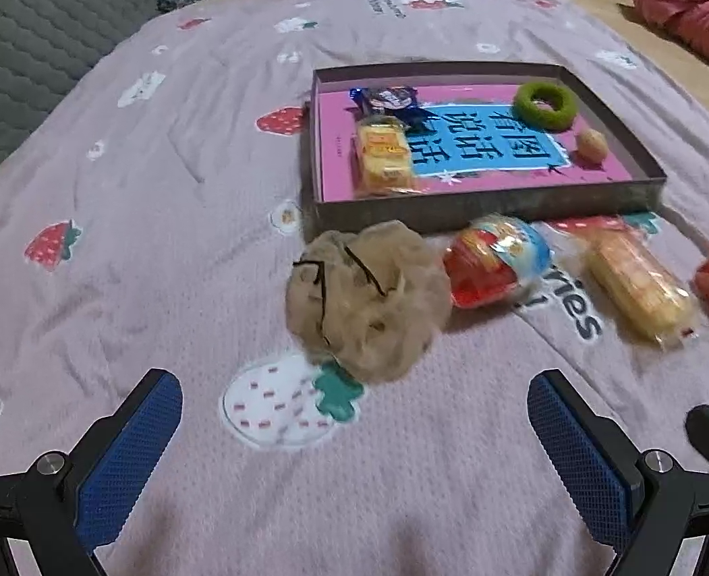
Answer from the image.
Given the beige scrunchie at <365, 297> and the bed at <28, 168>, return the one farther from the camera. the bed
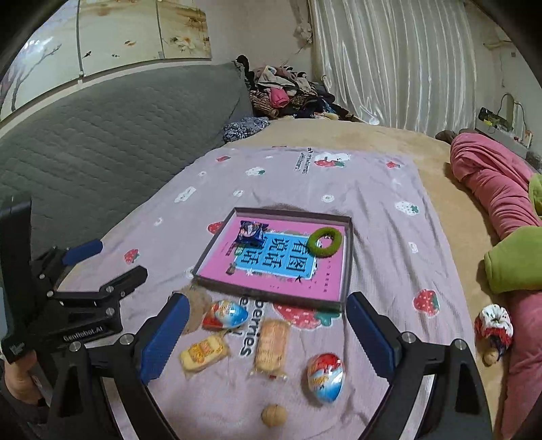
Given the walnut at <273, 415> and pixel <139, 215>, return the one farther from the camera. pixel <139, 215>
